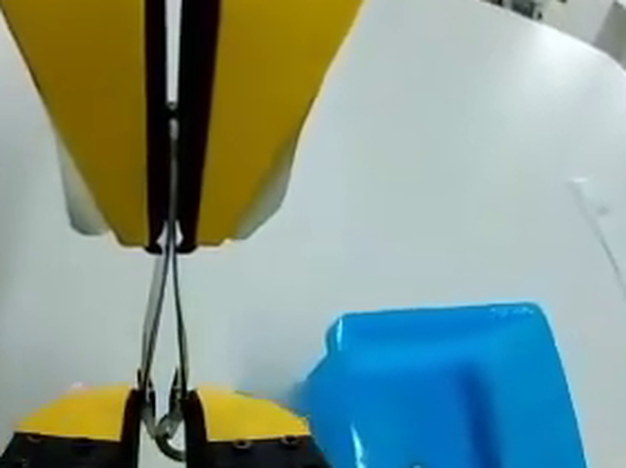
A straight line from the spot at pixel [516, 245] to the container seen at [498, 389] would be 0.13 m long.
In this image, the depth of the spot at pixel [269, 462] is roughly 0.08 m.
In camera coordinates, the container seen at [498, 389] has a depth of 0.23 m.
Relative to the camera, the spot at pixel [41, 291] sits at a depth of 0.19 m.
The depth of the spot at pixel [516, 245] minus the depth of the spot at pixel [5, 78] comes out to 0.06 m.
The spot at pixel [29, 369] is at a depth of 0.17 m.
